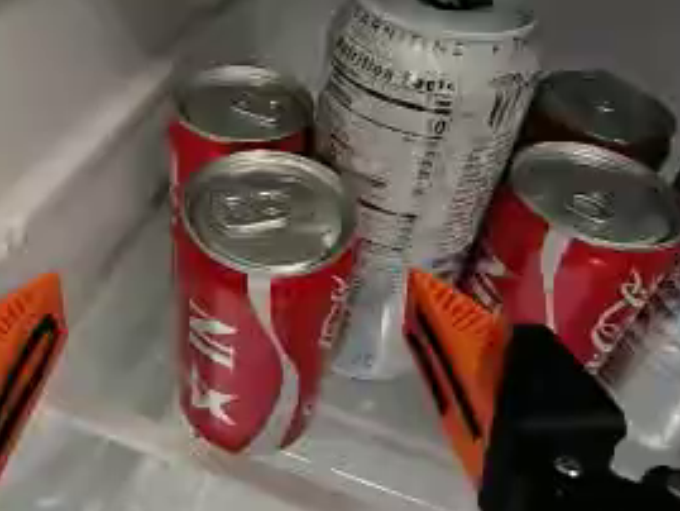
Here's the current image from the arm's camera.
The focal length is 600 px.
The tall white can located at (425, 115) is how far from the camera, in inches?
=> 7.1 inches.
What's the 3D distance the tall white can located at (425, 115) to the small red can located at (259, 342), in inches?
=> 3.3 inches.
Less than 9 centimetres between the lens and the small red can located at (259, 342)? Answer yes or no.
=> No.
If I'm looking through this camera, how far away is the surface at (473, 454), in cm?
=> 15.3 centimetres.
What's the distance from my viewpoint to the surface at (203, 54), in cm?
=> 31.3 centimetres.
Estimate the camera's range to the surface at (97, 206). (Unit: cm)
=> 24.4 centimetres.
